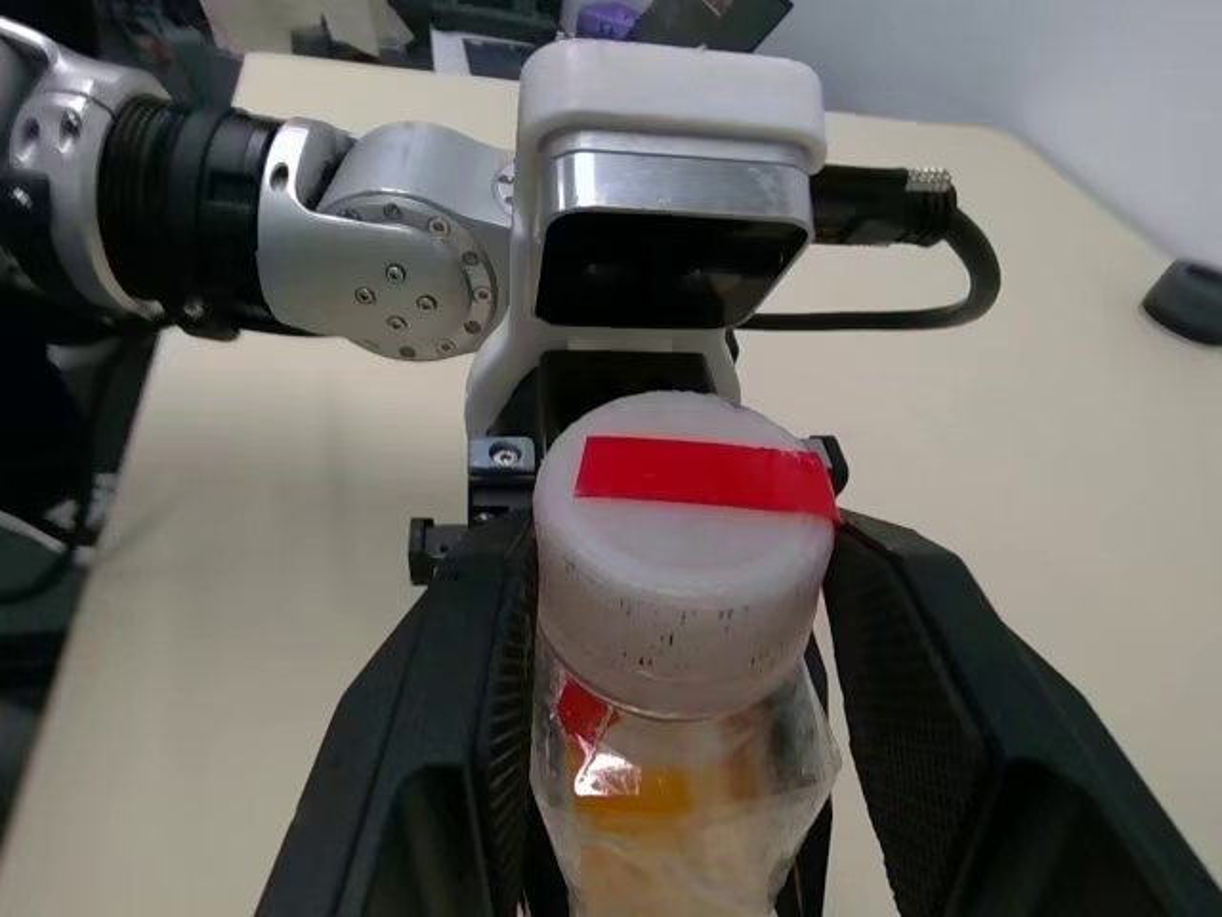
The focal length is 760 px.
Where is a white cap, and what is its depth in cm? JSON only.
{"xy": [676, 606], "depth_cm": 8.3}
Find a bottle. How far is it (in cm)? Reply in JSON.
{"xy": [684, 759], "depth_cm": 9.6}
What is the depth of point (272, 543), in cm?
29.1
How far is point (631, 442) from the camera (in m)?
0.10
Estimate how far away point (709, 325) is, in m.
0.15
